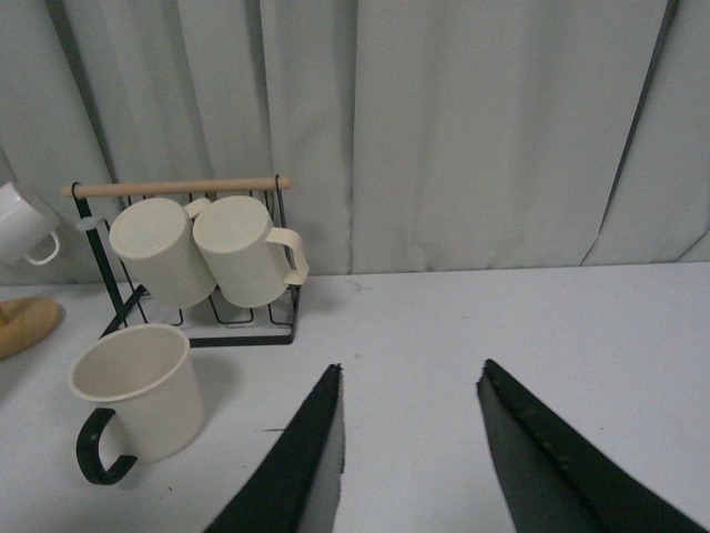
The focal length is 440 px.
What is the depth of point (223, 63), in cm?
44.8
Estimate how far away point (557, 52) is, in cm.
46.6
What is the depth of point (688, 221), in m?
0.610
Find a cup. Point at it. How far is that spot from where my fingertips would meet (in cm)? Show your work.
Where the fingertips would meet: pixel (390, 371), depth ≈ 10.0 cm
Cup: pixel (137, 374), depth ≈ 41.6 cm
Ahead = object depth - fingertip depth = 41.6 - 10.0 = 31.6 cm
Right of the fingertips ≈ -21.5 cm
Down from the fingertips ≈ 7.5 cm
Total distance = sqrt(ahead^2 + right^2 + down^2) = sqrt(31.6^2 + (-21.5)^2 + 7.5^2) = 38.9 cm
